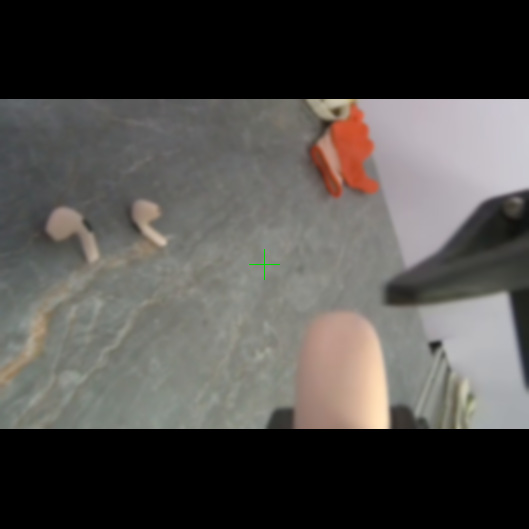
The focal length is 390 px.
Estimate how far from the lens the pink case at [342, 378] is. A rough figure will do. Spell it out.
eighty-one millimetres

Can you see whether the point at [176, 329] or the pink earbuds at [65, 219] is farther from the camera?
the point at [176, 329]

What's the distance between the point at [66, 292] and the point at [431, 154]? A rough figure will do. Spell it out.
six hundred fifty-nine millimetres

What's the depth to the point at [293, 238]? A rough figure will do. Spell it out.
four hundred fourteen millimetres

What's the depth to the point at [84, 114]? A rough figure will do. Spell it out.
two hundred fifty-seven millimetres

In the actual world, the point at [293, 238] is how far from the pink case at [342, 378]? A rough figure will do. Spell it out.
three hundred thirty-seven millimetres

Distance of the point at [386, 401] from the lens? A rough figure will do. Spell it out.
eighty-three millimetres

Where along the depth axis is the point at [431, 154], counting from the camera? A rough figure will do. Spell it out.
six hundred ninety-four millimetres

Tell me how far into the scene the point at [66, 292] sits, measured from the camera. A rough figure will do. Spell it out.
two hundred thirty-one millimetres

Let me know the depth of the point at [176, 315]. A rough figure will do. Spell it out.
two hundred eighty-three millimetres

